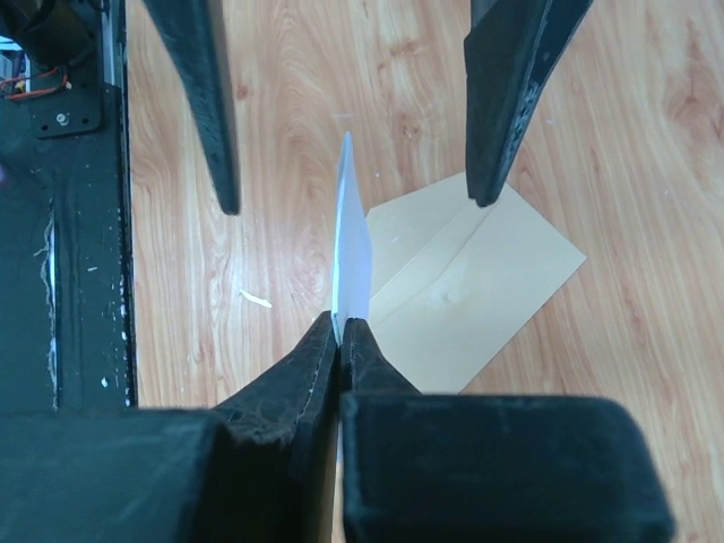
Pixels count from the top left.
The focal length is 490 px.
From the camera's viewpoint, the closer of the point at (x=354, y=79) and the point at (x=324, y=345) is the point at (x=324, y=345).
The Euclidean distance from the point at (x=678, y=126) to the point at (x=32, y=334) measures 633 millimetres.
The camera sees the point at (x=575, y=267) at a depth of 435 millimetres.
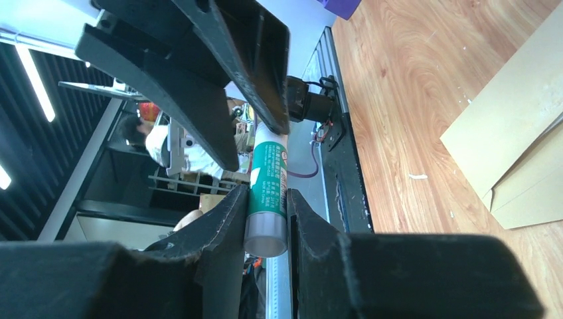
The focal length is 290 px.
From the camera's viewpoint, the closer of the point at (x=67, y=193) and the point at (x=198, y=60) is the point at (x=198, y=60).
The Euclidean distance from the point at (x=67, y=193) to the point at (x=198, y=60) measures 4708 millimetres.
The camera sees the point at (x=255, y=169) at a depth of 147 millimetres.
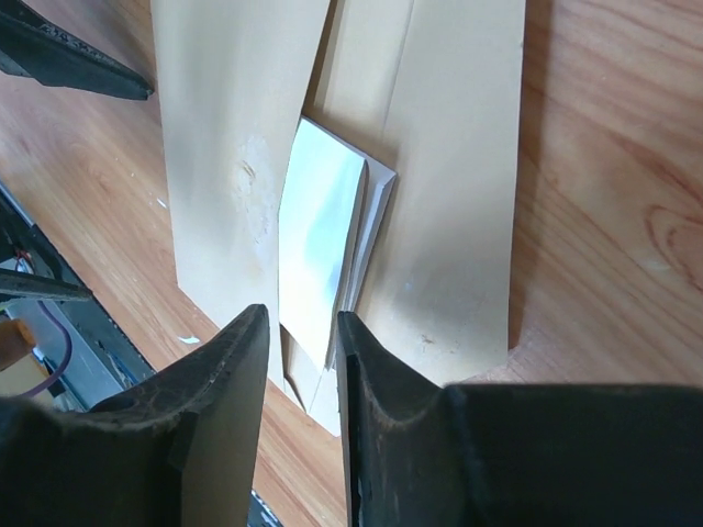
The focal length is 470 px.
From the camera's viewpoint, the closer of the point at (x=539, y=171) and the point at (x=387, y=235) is the point at (x=539, y=171).
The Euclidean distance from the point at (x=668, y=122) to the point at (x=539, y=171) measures 26 millimetres.
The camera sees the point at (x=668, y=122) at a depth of 91 millimetres.
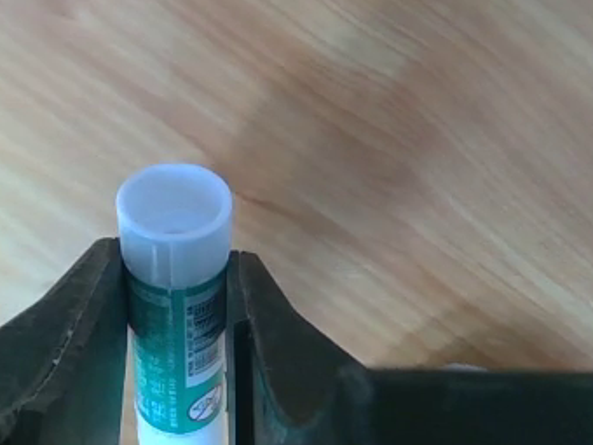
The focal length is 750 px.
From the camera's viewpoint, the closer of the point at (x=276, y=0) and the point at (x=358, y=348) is the point at (x=276, y=0).
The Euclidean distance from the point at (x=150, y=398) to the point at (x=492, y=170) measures 89 millimetres.
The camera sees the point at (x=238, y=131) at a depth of 170 millimetres.
